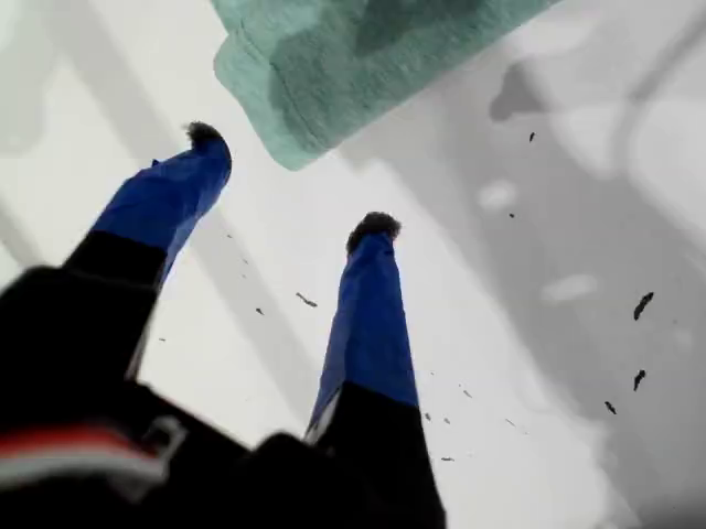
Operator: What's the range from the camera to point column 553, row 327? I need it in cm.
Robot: About 19.9 cm.
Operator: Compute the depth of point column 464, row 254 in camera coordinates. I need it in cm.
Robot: About 19.7 cm.
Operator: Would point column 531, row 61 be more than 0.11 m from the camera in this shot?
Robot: Yep.
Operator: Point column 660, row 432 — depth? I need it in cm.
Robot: About 20.4 cm.
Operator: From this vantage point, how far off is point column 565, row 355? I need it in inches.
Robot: About 8.0 in.
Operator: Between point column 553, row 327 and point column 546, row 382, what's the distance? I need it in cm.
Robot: About 2.8 cm.
